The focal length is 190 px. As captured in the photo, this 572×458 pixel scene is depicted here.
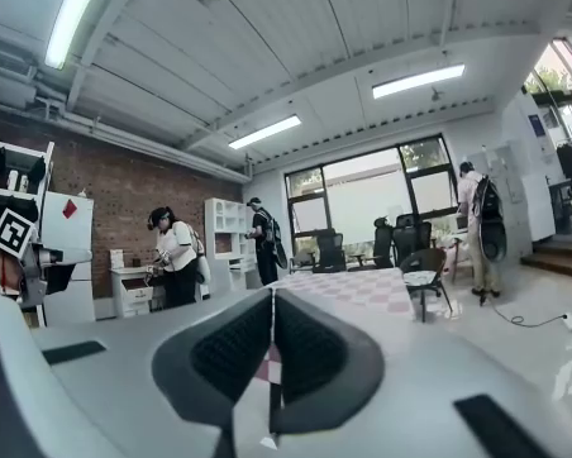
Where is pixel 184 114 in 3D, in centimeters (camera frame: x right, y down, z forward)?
(-151.2, -164.5, 225.6)

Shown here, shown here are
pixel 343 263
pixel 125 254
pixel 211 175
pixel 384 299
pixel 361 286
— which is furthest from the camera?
pixel 211 175

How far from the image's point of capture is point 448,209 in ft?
9.937

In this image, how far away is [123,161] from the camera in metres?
2.233

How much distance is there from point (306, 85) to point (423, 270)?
2.546 metres

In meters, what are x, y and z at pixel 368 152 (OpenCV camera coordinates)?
(1.764, -1.556, 3.611)

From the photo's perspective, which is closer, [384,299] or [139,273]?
[384,299]

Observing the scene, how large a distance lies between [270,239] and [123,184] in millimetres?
2444

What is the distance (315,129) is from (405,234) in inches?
92.57

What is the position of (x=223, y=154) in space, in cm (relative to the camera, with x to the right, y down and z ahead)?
(-135.8, -157.3, 375.9)

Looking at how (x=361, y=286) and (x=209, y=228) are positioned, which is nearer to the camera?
(x=361, y=286)

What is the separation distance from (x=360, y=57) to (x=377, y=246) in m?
2.531

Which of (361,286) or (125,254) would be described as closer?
(361,286)

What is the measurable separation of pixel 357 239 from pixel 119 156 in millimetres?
4502

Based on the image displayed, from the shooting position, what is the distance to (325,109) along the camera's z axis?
2.601 m

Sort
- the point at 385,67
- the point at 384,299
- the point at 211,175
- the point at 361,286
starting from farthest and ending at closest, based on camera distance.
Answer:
the point at 211,175, the point at 385,67, the point at 361,286, the point at 384,299

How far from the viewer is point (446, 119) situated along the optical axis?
260.5 cm

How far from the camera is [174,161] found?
111.44 inches

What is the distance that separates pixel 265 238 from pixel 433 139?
382.5 cm

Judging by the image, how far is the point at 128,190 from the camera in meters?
2.323

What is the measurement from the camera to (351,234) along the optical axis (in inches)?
152.15

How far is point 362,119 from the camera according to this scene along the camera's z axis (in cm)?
296.6

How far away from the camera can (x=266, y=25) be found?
116.2 centimetres
